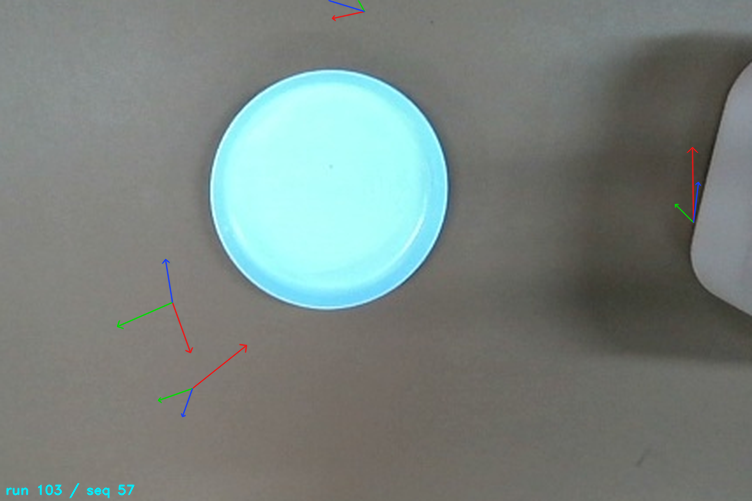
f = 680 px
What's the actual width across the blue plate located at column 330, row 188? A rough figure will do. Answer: Approx. 187 mm
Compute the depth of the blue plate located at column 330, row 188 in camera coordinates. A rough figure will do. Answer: Approx. 544 mm
